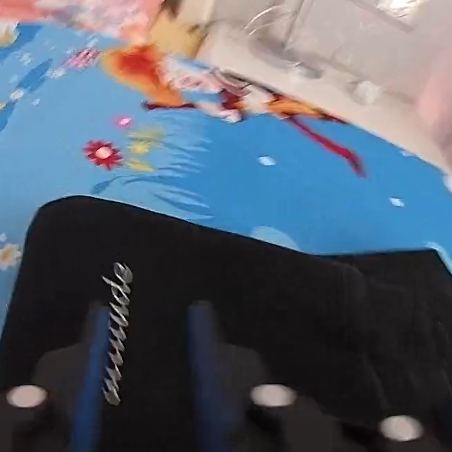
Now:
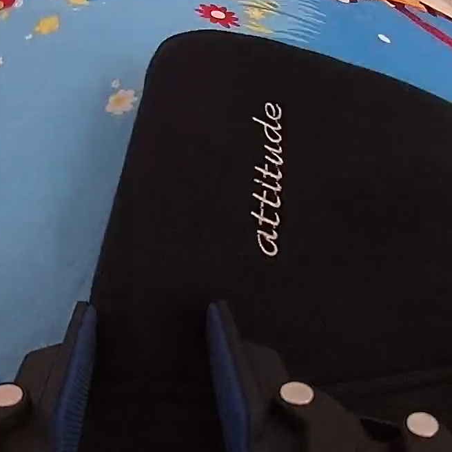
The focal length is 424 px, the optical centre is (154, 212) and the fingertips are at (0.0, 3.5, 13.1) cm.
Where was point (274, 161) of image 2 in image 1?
[119, 322]
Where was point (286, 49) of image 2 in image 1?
[139, 214]
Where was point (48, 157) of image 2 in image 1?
out of view
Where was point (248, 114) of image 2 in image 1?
[100, 274]
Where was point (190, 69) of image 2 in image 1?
[57, 238]
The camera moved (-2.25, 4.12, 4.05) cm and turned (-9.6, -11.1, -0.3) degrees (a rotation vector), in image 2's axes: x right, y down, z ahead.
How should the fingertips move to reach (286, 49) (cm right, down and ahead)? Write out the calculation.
Match in image 1: (139, 214)
Lens distortion: too large to triangulate
Depth ≈ 17.9 cm
Right of the camera ≈ 6.1 cm
Down from the camera ≈ -7.6 cm
Offset = (right, down, depth) - fingertips = (6.1, -7.6, 17.9) - (0.0, 3.5, 13.1) = (6.1, -11.1, 4.8) cm
Between the fingers? no
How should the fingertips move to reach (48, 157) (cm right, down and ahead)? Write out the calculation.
Match in image 1: out of view, so can't triangulate
Depth ≈ 19.1 cm
Right of the camera ≈ -4.9 cm
Down from the camera ≈ -2.6 cm
Offset = (right, down, depth) - fingertips = (-4.9, -2.6, 19.1) - (0.0, 3.5, 13.1) = (-4.9, -6.1, 6.0) cm
Between the fingers? no
